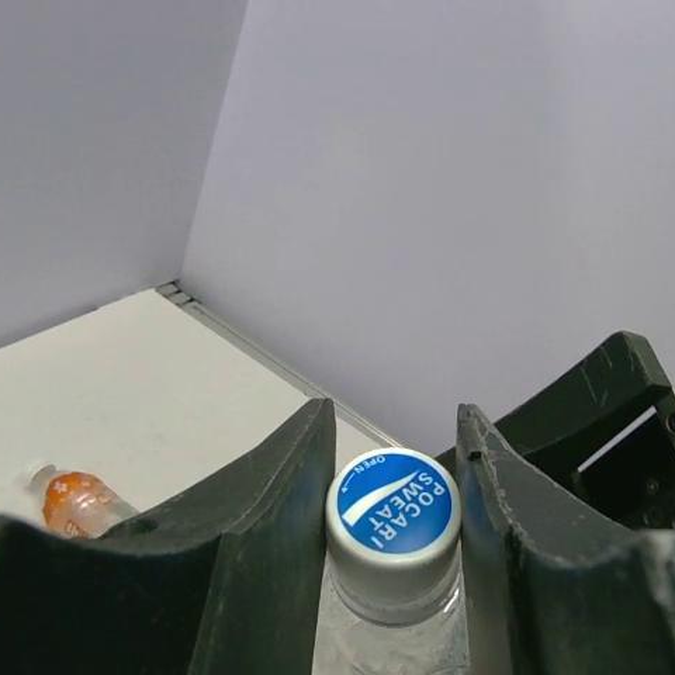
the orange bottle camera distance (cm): 63.4
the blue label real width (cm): 2.3
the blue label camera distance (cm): 13.1
